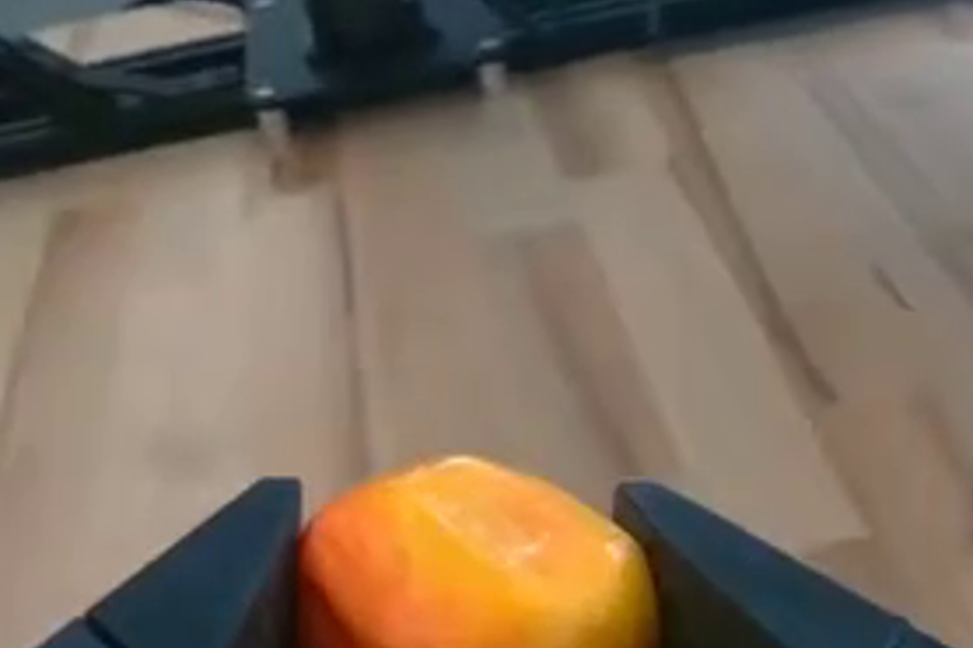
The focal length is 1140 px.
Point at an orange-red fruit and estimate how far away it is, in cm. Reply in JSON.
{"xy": [470, 583], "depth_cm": 8.4}
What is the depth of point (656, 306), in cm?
40.1
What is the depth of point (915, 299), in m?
0.38
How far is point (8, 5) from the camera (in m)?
0.77
